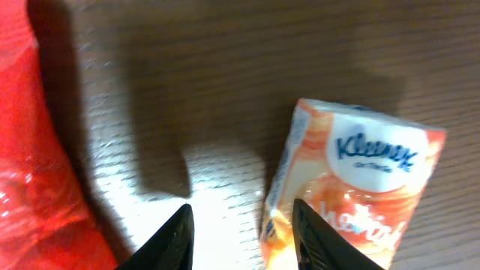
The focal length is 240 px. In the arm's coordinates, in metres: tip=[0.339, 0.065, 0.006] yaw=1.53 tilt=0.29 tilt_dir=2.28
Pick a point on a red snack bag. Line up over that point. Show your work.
Red snack bag: pixel (52, 239)
Spot straight below the gripper: (229, 201)
Offset right in the image ≈ -0.062 m
Offset up in the image ≈ 0.004 m
Image right, in the arm's axes = (cos(yaw), sin(yaw)) = (cos(1.53), sin(1.53)) = (0.041, 0.999)
Image up, in the arm's axes = (-sin(yaw), cos(yaw)) = (-0.999, 0.041)
Move = offset right · image right + offset up · image up = -0.062 · (0.041, 0.999) + 0.004 · (-0.999, 0.041) = (-0.007, -0.062) m
Target = tip + move = (0.339, 0.065) + (-0.007, -0.062) = (0.332, 0.003) m
Distance to move = √((-0.007)² + (-0.062)²) = 0.062 m
Already lined up (within 0.02 m)? 0.062 ≥ 0.02, so no
